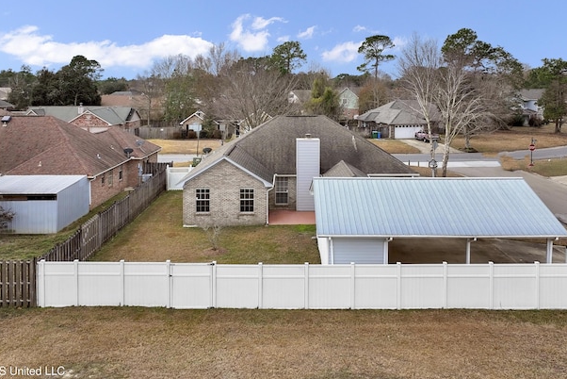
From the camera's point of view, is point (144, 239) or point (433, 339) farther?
point (144, 239)

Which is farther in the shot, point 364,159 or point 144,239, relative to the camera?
point 364,159

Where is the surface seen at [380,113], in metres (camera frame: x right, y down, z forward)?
(14.51, -11.28, 76.66)

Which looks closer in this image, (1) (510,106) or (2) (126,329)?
(2) (126,329)

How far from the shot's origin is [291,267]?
14.1 metres

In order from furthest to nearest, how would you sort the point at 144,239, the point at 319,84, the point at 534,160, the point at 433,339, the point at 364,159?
1. the point at 319,84
2. the point at 534,160
3. the point at 364,159
4. the point at 144,239
5. the point at 433,339

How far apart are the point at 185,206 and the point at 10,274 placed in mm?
12458

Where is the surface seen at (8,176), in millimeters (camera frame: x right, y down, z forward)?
(-14492, -672, 27202)

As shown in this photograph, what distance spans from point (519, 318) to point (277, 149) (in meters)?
20.1

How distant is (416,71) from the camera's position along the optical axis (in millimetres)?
42629

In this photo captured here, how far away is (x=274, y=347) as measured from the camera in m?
11.9

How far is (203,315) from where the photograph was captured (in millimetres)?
13783

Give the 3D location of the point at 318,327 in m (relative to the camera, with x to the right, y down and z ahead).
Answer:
(0.90, 3.50, 13.09)

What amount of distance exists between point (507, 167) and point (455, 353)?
130 feet

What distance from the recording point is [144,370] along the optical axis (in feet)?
34.6

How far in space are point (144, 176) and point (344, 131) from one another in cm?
1530

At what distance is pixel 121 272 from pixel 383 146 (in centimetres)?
5150

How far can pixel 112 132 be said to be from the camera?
40332 millimetres

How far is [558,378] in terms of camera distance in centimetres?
1065

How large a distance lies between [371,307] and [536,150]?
54.3 m

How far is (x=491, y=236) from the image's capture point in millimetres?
16645

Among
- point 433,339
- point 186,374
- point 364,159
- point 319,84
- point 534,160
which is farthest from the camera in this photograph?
point 319,84

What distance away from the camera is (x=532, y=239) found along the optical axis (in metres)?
23.2
